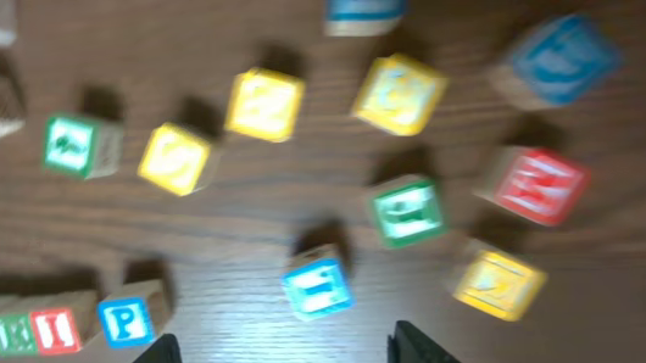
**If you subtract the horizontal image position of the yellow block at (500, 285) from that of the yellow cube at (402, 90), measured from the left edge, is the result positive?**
No

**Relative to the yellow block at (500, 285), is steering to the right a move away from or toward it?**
Toward

